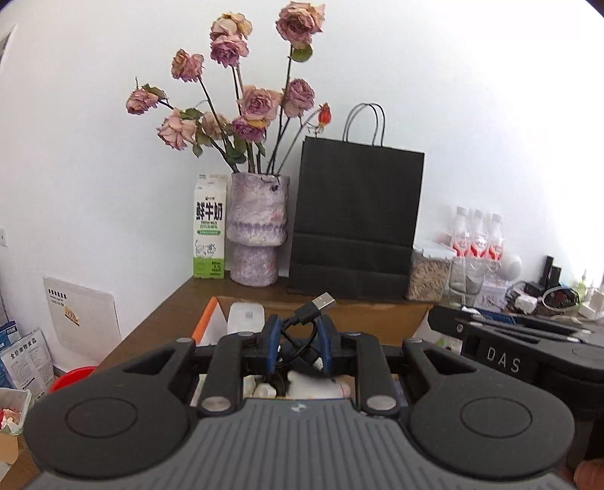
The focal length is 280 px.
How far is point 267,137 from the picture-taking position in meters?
0.55

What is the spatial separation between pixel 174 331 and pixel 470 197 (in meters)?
0.74

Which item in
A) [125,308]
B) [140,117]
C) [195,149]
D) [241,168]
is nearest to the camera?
[195,149]

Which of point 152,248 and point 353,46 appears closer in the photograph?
point 353,46

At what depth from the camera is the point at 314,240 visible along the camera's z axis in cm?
58.0

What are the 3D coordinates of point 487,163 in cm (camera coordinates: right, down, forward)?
(50.7, -24.1, 61.5)

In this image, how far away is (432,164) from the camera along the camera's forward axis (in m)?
0.63

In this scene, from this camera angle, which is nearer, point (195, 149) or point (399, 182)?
point (195, 149)

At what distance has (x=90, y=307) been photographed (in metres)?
0.79

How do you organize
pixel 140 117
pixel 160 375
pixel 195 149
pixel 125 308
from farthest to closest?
1. pixel 125 308
2. pixel 140 117
3. pixel 195 149
4. pixel 160 375

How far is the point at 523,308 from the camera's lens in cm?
55.2

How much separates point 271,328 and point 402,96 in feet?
2.26

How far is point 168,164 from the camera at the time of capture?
2.187 feet

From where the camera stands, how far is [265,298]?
0.57 m

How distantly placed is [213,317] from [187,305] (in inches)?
7.48

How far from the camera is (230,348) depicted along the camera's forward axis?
0.09 m

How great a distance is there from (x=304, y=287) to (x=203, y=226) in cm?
26.0

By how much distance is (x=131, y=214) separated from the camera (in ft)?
2.31

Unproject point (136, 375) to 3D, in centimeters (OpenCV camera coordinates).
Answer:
(-4.5, 3.4, 6.3)

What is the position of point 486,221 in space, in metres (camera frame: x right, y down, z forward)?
(0.499, -0.082, 0.635)

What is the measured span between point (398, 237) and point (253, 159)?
13.21 inches

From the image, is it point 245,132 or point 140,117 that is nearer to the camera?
point 245,132

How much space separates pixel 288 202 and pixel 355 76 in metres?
0.36
